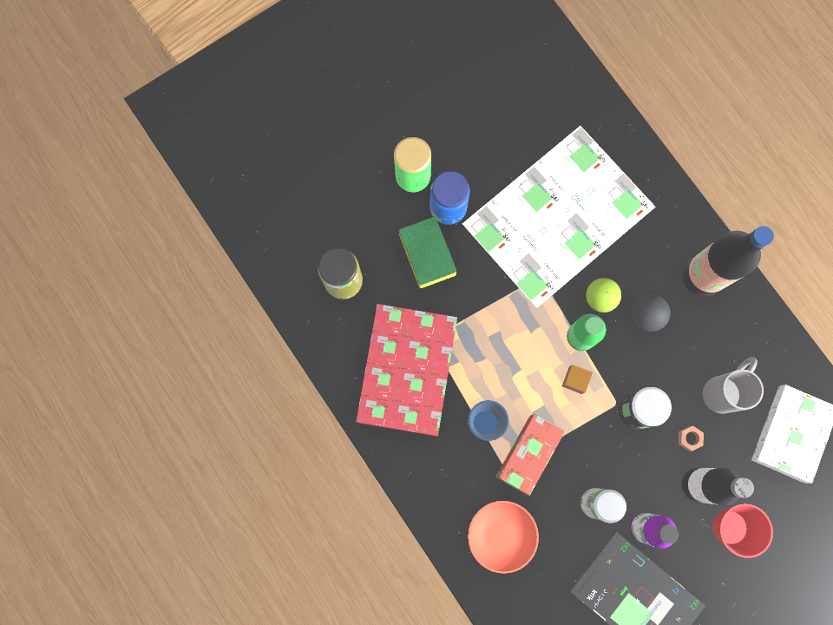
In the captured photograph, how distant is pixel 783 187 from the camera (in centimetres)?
241.6

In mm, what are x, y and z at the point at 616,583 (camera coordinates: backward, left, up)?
(-1577, -347, -470)

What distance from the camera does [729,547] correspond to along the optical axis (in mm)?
1548

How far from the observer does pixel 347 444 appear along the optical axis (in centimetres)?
230.6

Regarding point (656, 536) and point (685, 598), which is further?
point (685, 598)

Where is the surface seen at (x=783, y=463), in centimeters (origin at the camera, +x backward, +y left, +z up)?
(-159.1, -64.3, -26.3)

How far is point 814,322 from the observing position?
2355 mm

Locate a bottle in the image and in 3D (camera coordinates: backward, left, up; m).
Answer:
(586, 332), at (-1.552, -0.290, -0.035)

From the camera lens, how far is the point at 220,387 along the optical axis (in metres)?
2.331

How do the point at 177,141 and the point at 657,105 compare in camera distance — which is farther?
the point at 657,105

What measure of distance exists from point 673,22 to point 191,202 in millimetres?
1401

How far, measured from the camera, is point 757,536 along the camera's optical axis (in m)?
1.558

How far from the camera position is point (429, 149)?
5.239ft

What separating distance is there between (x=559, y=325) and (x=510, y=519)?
0.360 meters

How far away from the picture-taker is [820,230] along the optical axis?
2.396 meters

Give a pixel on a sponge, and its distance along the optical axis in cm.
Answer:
(427, 252), 165.3 cm

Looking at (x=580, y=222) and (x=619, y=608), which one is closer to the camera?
(x=619, y=608)

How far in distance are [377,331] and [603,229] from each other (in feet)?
1.518

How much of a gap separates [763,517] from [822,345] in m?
0.966
